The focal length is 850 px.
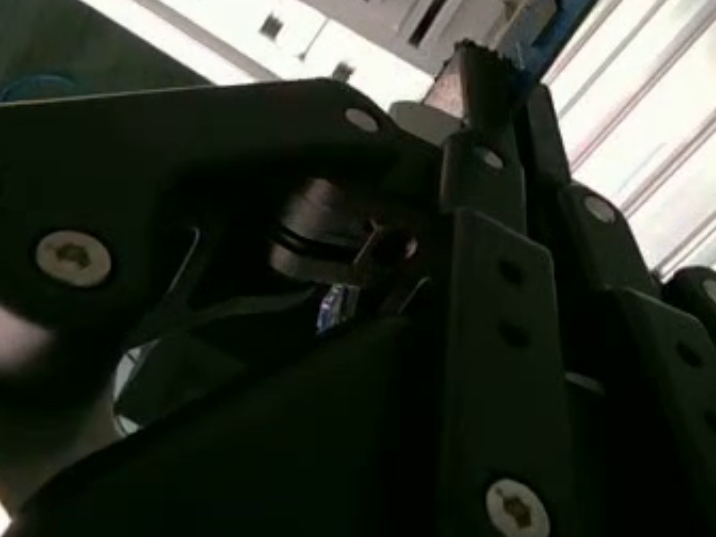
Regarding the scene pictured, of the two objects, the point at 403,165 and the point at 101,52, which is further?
the point at 101,52

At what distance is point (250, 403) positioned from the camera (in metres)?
0.076

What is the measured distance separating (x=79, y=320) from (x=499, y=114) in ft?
0.282

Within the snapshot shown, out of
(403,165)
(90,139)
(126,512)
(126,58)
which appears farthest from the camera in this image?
(126,58)

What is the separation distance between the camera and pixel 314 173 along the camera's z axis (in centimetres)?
10.8

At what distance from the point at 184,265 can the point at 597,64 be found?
32.1 cm

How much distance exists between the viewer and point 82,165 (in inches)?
3.42

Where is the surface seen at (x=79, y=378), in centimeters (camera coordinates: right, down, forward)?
(-2.4, 0.9, 7.7)

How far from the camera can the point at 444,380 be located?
7.9cm

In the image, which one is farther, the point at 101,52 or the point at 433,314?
the point at 101,52

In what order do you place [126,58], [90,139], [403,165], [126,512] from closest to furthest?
[126,512], [90,139], [403,165], [126,58]

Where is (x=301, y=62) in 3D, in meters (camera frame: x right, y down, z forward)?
(-0.027, -0.099, 0.404)

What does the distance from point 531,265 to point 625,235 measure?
35mm

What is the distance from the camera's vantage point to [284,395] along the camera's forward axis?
0.078 m

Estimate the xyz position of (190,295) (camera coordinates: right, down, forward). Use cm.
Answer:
(-2.0, 0.3, 10.5)

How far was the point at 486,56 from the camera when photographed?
15.6 cm

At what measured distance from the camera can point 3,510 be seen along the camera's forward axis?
0.235 feet

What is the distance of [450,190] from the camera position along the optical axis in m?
0.112

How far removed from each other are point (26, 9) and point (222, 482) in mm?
1420

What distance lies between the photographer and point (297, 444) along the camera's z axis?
0.075 m

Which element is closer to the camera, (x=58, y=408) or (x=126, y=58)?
(x=58, y=408)

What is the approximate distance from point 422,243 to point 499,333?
2.4 centimetres

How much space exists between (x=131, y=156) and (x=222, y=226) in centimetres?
1.8
